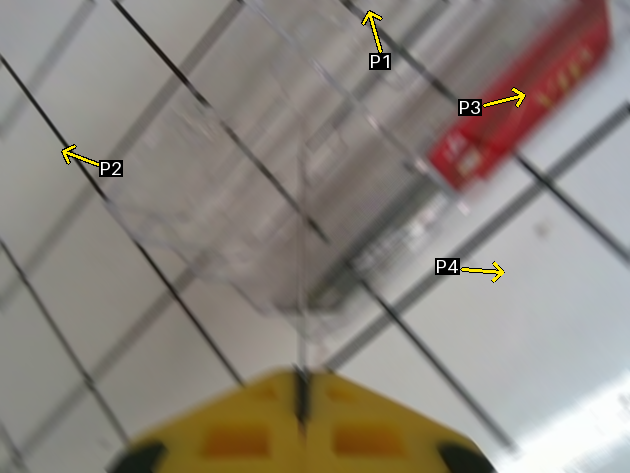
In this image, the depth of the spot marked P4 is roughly 22.2 cm.
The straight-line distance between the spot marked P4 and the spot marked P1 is 15.6 cm.
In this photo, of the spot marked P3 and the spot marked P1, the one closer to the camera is the spot marked P3.
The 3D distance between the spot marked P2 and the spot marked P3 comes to 30.2 cm.
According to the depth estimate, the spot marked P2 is 31.7 cm from the camera.
